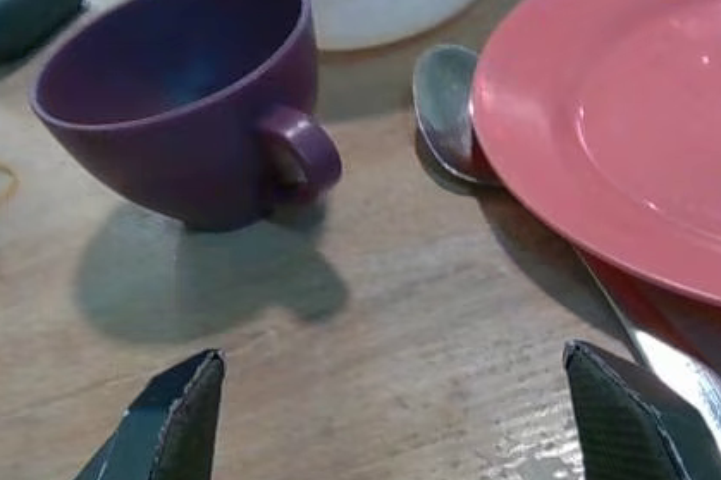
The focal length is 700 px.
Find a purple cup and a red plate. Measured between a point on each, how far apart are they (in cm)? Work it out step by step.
Purple cup: at (159, 123), depth ≈ 20.0 cm
Red plate: at (675, 98), depth ≈ 24.2 cm
Difference across the image ≈ 16.8 cm
Depth difference = 24.2 - 20.0 = 4.2 cm
Distance = √(difference across the image² + depth difference²) = √(16.8² + 4.2²) = 17.3 cm
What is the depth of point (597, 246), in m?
0.189
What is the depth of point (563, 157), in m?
0.226
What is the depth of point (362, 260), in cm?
23.4
